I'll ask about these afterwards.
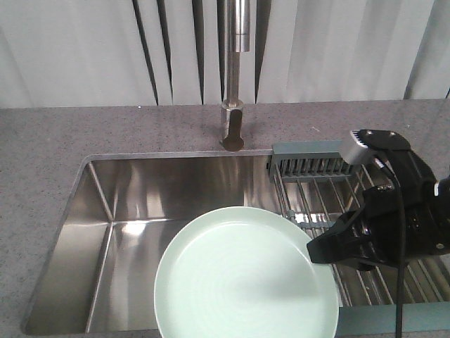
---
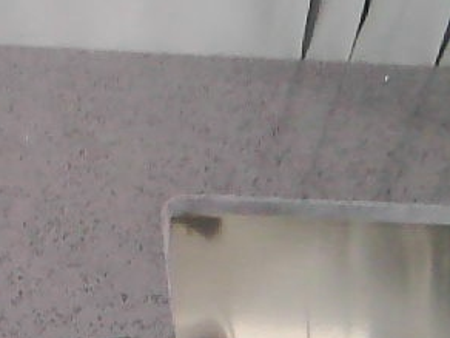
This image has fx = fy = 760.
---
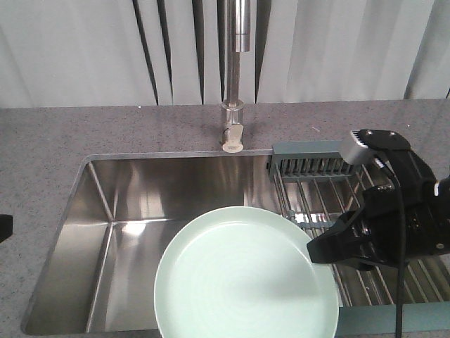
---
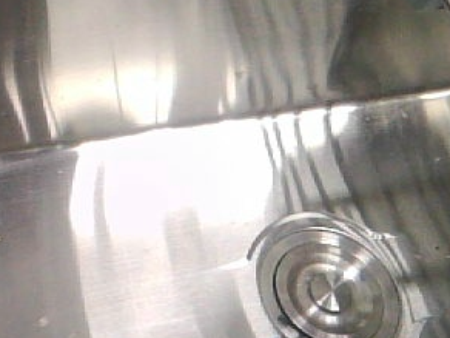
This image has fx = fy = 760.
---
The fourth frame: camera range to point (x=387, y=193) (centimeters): 66.6
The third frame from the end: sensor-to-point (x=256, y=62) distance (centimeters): 61.1
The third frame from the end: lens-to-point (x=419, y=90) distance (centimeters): 61.3
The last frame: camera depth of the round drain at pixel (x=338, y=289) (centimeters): 60.7
